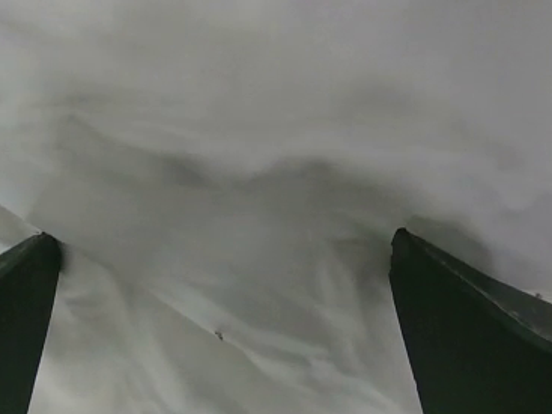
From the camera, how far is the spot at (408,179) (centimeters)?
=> 14.8
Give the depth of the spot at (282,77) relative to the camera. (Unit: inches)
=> 5.3
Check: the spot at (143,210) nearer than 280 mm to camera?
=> yes
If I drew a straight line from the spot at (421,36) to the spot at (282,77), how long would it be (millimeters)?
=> 33
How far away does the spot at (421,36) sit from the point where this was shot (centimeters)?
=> 13.5
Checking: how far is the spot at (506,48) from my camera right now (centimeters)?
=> 14.0
